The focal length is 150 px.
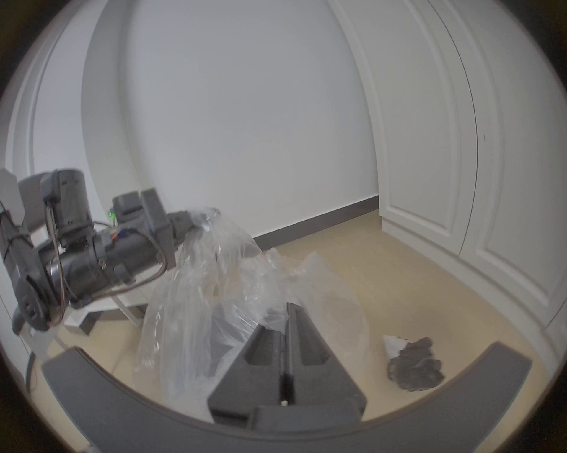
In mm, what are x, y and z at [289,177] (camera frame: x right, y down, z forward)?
(32, -236, 717)

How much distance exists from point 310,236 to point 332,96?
741mm

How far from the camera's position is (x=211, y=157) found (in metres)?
0.61

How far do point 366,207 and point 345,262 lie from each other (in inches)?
17.88

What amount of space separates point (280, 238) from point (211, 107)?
0.72 meters

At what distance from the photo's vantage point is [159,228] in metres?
0.11

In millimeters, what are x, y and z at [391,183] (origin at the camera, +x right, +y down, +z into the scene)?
(429, -170, 516)

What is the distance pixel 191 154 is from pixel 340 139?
0.72 metres

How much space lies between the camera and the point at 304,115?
2.021 ft

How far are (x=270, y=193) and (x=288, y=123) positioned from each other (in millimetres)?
341

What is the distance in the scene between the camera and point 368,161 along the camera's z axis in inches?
29.85

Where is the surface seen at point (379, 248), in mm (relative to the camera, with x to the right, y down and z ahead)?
(413, 93, 587)

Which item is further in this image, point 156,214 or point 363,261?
point 363,261

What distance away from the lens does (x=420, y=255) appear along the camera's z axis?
1.529 feet

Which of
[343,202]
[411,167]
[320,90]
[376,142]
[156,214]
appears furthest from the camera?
[343,202]

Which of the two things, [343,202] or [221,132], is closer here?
[221,132]

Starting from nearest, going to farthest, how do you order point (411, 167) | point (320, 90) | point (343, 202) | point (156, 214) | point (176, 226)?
1. point (156, 214)
2. point (176, 226)
3. point (411, 167)
4. point (320, 90)
5. point (343, 202)

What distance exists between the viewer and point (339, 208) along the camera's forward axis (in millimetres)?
829

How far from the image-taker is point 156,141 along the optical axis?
20.51 inches

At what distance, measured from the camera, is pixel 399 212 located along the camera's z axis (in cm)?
52.4

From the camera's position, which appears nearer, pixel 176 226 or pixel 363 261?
pixel 176 226

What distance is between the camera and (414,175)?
399 mm

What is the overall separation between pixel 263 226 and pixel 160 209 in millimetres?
666
